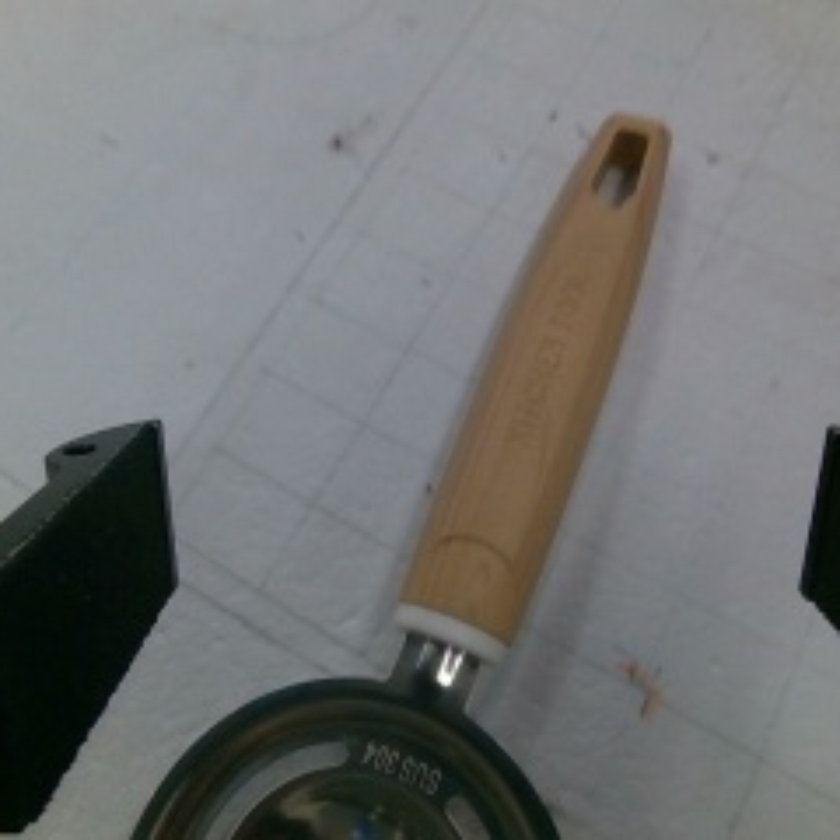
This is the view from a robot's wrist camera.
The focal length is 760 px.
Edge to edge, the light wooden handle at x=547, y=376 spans 2.4 centimetres.
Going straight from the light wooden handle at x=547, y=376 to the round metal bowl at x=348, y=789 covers 8.0 centimetres.
